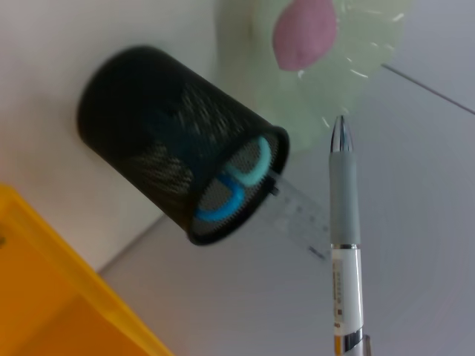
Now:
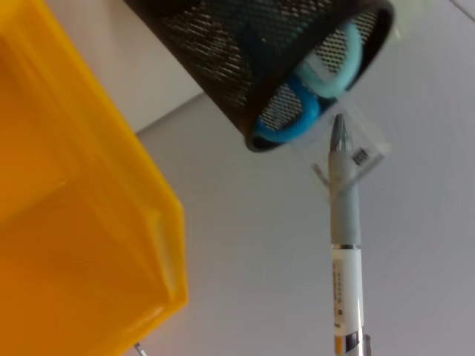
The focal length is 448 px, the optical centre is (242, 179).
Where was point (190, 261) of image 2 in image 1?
[194, 341]
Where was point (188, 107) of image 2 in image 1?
hidden
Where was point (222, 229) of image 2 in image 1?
[217, 307]
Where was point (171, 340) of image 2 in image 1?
out of view
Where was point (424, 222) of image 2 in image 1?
[391, 268]
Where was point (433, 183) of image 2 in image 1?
[394, 232]
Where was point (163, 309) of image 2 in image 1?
out of view
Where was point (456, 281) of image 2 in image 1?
[429, 317]
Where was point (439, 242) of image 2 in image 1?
[408, 284]
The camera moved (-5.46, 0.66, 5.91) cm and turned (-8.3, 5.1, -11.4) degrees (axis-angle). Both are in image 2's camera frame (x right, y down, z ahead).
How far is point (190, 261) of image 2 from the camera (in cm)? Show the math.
In image 1: (194, 341)
Lens distortion: small
Without the rotation = (194, 341) rotated by (8.3, -5.1, 11.4) degrees = (132, 257)
Disparity in x = 132 − 190 = -58 px
Pixels from centre = 132 − 242 = -110 px
Depth = (focal length × move right − pixels from centre × move ahead) ÷ disparity = (448 × (-5.46) − (-110) × 5.91) ÷ (-58) = (-2446.08 − (-650.1)) ÷ (-58) = -1795.98 ÷ (-58) = 31.0 cm
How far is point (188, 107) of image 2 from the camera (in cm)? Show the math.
In image 1: hidden, so can't triangulate
Depth ≈ 35.1 cm
